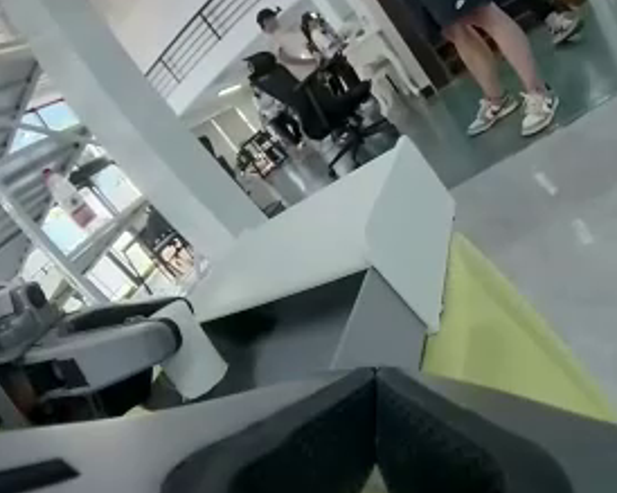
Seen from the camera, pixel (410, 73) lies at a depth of 2.66m.
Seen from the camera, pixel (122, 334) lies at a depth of 0.20m.
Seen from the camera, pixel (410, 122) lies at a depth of 2.32m.
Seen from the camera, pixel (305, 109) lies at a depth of 2.30m.
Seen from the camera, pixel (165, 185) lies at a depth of 1.32m.
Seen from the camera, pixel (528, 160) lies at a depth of 1.02m.
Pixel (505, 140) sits 1.16m from the camera.
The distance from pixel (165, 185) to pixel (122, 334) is 1.24m.
